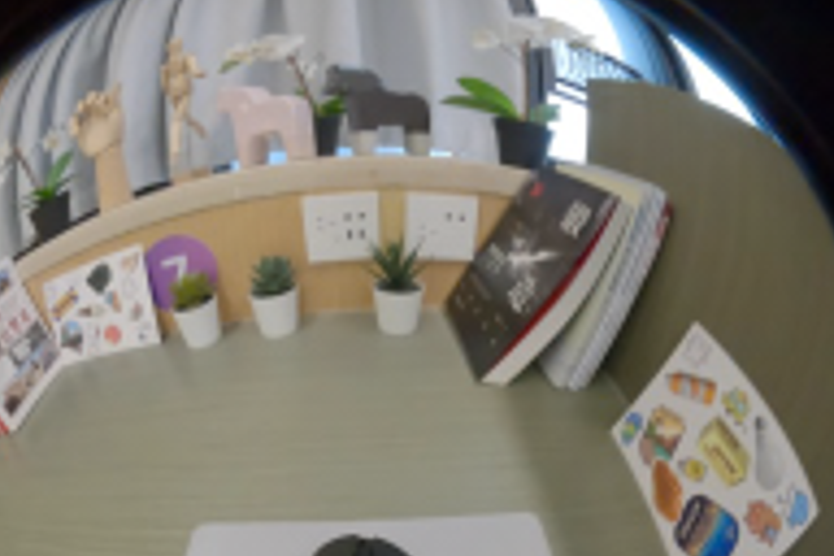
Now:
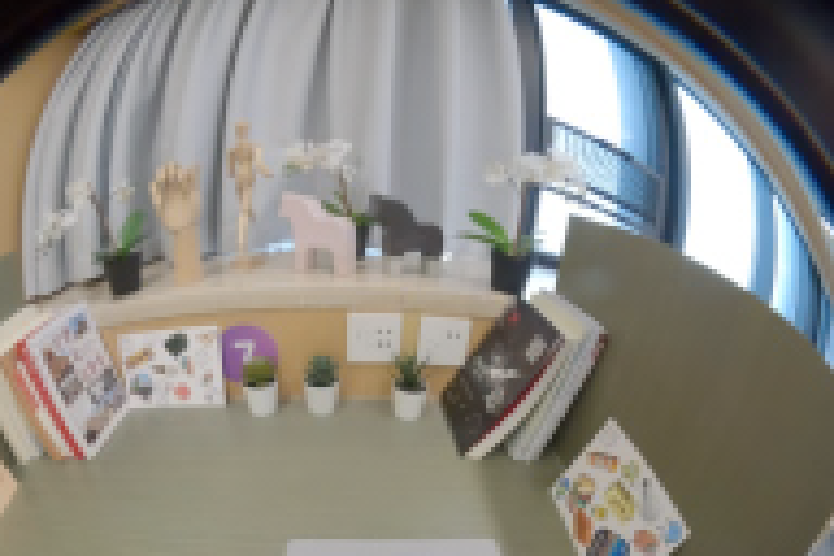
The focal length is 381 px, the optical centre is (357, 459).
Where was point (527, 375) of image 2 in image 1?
[568, 255]
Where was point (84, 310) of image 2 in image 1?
[8, 265]
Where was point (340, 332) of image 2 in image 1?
[295, 225]
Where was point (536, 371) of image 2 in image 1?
[581, 249]
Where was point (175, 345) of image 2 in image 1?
[98, 279]
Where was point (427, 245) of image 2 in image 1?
[409, 119]
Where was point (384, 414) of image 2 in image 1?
[364, 329]
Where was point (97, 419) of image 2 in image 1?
[19, 383]
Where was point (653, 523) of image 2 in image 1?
[773, 491]
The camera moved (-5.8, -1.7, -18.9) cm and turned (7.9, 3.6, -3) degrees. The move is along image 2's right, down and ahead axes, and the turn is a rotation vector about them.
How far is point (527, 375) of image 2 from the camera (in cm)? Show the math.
In image 1: (568, 255)
Lens distortion: too large to triangulate
Depth ≈ 47.9 cm
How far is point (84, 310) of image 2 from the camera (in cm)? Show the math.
In image 1: (8, 265)
Lens distortion: too large to triangulate
Depth ≈ 50.6 cm
